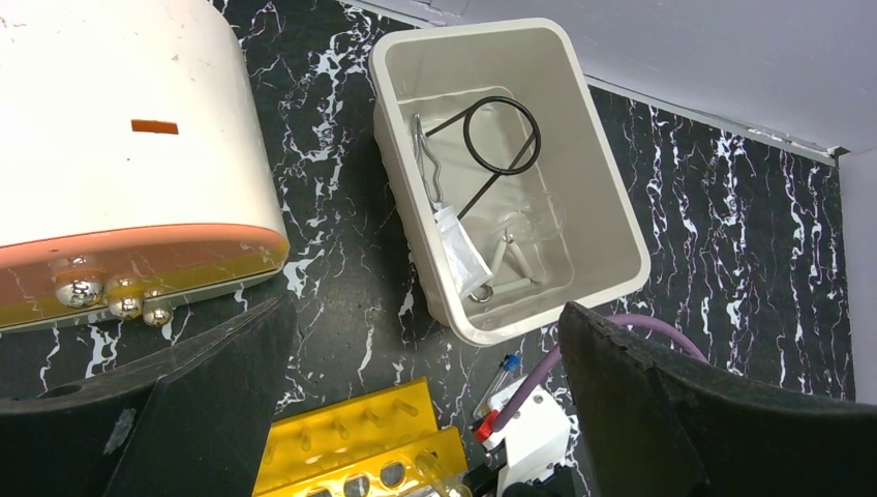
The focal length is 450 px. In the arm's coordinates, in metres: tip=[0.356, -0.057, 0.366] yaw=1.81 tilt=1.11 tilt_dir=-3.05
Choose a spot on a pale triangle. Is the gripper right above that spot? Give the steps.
Pale triangle: at (514, 269)
Where the gripper would land: (330, 336)
Error right in the image ≈ 0.215 m
Error up in the image ≈ 0.082 m
Image right, in the arm's axes = (cos(yaw), sin(yaw)) = (cos(1.81), sin(1.81)) = (-0.237, 0.972)
Image up, in the arm's axes = (-sin(yaw), cos(yaw)) = (-0.972, -0.237)
Move = error right × image right + error up × image up = 0.215 × (-0.237, 0.972) + 0.082 × (-0.972, -0.237) = (-0.131, 0.190) m
Target = tip + move = (0.356, -0.057) + (-0.131, 0.190) = (0.225, 0.133) m
Length of the move = √((-0.131)² + 0.190²) = 0.231 m
Lined up (within 0.02 m)? 0.231 ≥ 0.02, so no
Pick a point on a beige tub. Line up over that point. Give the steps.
Beige tub: at (610, 207)
Where the gripper would land: (330, 336)
Error right in the image ≈ 0.260 m
Error up in the image ≈ 0.127 m
Image right, in the arm's axes = (cos(yaw), sin(yaw)) = (cos(1.81), sin(1.81)) = (-0.237, 0.972)
Image up, in the arm's axes = (-sin(yaw), cos(yaw)) = (-0.972, -0.237)
Move = error right × image right + error up × image up = 0.260 × (-0.237, 0.972) + 0.127 × (-0.972, -0.237) = (-0.185, 0.223) m
Target = tip + move = (0.356, -0.057) + (-0.185, 0.223) = (0.171, 0.166) m
Length of the move = √((-0.185)² + 0.223²) = 0.290 m
Already lined up (within 0.02 m)? 0.290 ≥ 0.02, so no
